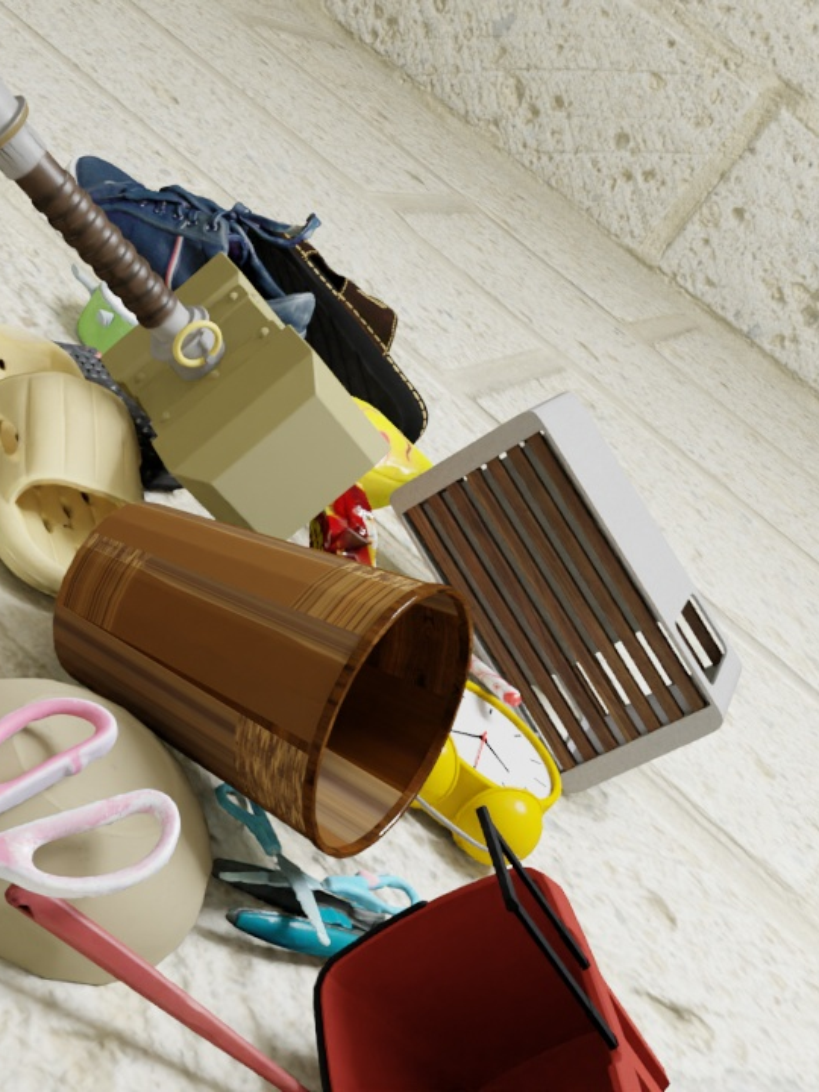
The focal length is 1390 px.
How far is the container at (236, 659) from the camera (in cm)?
66.8
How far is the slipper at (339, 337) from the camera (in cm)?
122.0
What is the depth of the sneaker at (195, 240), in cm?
117.5
